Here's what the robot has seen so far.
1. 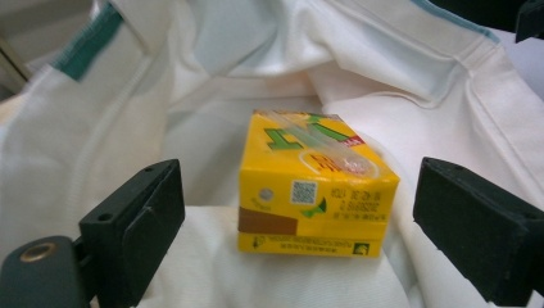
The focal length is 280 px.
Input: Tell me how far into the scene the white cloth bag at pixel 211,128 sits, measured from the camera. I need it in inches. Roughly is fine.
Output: approximately 10 in
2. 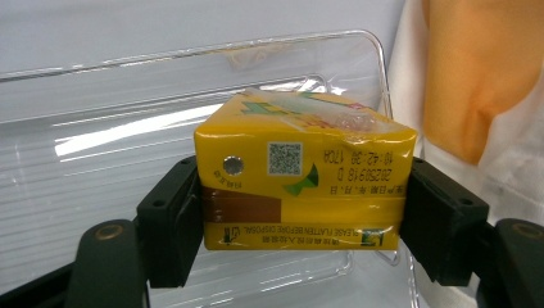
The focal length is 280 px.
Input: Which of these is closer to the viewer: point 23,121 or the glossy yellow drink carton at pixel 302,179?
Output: the glossy yellow drink carton at pixel 302,179
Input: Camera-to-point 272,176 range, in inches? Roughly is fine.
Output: approximately 3 in
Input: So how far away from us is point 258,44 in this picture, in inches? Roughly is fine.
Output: approximately 8 in
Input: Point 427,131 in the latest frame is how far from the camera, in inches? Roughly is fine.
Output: approximately 7 in
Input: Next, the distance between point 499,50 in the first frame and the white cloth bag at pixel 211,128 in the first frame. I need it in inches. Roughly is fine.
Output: approximately 9 in
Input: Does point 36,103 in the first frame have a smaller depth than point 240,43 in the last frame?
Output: yes
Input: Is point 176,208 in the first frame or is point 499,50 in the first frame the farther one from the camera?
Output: point 499,50 in the first frame
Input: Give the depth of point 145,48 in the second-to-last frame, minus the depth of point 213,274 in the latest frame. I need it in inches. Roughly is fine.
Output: -3 in
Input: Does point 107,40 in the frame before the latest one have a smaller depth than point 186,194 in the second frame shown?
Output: no
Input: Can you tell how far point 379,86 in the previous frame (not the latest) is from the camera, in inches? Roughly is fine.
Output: approximately 9 in
